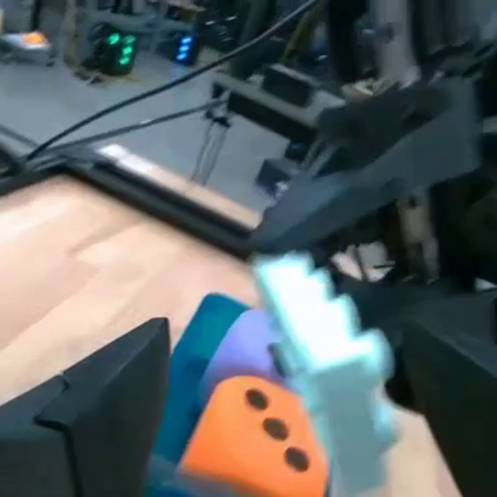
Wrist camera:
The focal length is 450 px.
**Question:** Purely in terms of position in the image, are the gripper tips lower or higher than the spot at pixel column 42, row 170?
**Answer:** lower

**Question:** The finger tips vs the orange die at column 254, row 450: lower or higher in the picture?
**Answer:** higher

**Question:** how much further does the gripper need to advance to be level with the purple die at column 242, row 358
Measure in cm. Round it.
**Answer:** 18

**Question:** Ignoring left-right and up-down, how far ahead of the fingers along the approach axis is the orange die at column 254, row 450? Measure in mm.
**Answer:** 100

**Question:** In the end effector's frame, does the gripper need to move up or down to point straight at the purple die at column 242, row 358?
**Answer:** down

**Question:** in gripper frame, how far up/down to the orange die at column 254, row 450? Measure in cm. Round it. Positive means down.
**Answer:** 13

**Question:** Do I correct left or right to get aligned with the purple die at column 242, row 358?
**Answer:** left

